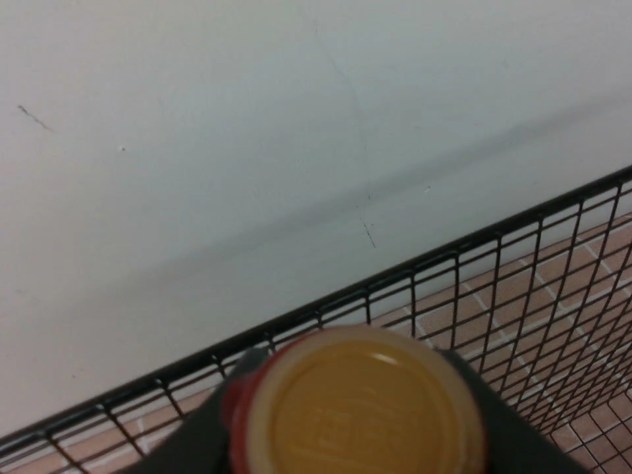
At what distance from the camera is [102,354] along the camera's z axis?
1.051 feet

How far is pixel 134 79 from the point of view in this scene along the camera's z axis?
206mm

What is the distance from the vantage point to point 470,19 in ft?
0.80

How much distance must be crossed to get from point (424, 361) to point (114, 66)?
15.6cm

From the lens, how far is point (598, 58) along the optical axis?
298 millimetres

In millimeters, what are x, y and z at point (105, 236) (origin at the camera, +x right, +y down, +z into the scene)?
(-89, 0, 256)

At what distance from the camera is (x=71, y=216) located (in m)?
0.24

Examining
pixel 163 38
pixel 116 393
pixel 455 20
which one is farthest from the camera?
pixel 455 20

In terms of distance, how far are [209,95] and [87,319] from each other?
0.452ft

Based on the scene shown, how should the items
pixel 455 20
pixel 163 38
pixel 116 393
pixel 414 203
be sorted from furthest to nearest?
pixel 414 203 > pixel 455 20 > pixel 163 38 > pixel 116 393

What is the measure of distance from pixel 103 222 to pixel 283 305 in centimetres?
13.1

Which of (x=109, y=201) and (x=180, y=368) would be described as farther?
(x=109, y=201)

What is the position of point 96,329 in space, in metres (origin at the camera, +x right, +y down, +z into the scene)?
(-0.110, 0.046, 0.303)

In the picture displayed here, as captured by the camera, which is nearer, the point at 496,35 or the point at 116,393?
the point at 116,393

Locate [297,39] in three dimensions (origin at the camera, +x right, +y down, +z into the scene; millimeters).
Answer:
(-7, -72, 219)

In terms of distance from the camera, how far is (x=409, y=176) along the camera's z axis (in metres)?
0.30

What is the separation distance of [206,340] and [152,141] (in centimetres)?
15.2

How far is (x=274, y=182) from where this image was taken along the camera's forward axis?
0.885 ft

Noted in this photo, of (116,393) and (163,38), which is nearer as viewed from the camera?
(116,393)

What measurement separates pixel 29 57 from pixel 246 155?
8.9 cm

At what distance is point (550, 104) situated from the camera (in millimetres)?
310

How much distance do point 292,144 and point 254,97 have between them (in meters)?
0.03

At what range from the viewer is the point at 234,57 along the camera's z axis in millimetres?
215
